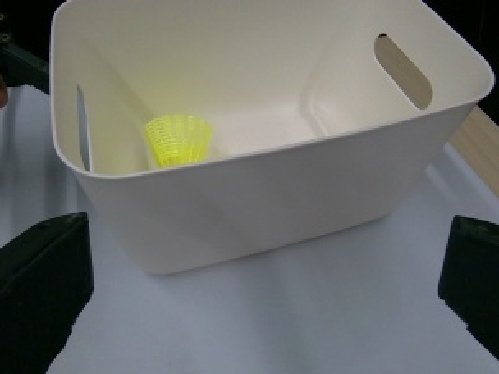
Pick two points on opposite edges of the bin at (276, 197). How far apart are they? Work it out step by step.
Physical size ≈ 23.6 cm
Edges: (53, 136), (450, 136)
Size in pixels = 450 − 53 = 397 px
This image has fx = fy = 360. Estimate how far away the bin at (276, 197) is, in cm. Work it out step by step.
Depth = focal length × physical size ÷ size in pixels = 360 × 23.6 ÷ 397 = 21.4 cm
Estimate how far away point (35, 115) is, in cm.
39.7
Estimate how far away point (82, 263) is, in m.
0.082
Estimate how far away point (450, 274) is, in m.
0.083
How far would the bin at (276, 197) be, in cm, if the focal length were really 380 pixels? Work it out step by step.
Depth = focal length × physical size ÷ size in pixels = 380 × 23.6 ÷ 397 = 22.6 cm
